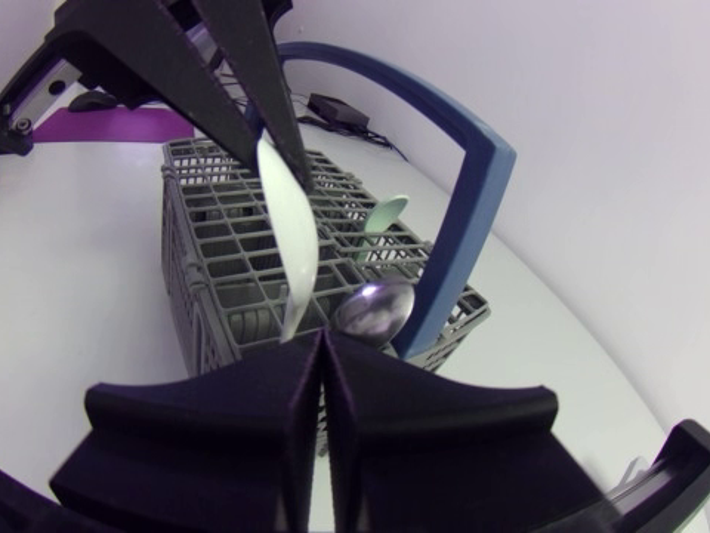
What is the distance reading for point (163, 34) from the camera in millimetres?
52

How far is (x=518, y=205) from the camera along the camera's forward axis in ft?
2.03

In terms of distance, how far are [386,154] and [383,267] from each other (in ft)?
2.53

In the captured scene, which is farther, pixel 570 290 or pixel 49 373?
pixel 570 290

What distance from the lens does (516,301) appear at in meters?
0.47

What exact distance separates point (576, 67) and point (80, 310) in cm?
80.9

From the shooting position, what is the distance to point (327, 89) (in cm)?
129.1

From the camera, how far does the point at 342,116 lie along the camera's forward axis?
0.93 m

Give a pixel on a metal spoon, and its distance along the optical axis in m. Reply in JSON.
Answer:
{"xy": [377, 313], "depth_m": 0.113}

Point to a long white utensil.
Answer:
(289, 222)

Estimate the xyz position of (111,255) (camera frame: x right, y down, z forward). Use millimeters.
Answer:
(-233, -8, 263)

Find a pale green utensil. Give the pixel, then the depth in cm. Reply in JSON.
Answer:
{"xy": [385, 215], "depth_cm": 19.7}

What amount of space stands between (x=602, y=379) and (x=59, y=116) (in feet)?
3.67

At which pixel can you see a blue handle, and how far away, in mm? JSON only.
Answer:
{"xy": [474, 194], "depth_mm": 100}

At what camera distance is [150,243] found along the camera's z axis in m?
0.30

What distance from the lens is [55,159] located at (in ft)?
1.13

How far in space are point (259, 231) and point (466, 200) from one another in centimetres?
9.7

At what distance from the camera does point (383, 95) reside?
97.2cm

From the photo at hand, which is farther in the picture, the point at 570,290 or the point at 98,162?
the point at 570,290

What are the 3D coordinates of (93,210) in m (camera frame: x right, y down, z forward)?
(-0.298, -0.061, 0.297)
